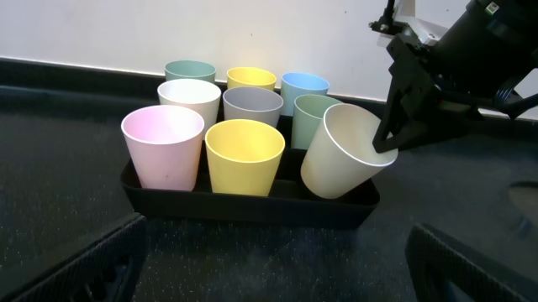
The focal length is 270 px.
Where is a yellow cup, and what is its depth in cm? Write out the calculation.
Pixel: (245, 143)
Edge pixels: (241, 194), (246, 120)
Size in the image = √((246 − 241)² + (194 − 120)²) = 74 px
Real size ≈ 8.3 cm
Distance from the camera = focal length × real size / size in the image = 270 × 8.3 / 74 = 30.3 cm
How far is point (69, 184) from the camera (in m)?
0.31
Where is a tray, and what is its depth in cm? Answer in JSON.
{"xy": [292, 206], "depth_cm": 27.7}
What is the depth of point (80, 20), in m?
0.46
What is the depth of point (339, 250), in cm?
27.6
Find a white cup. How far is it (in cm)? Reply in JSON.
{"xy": [191, 93], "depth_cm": 38.6}
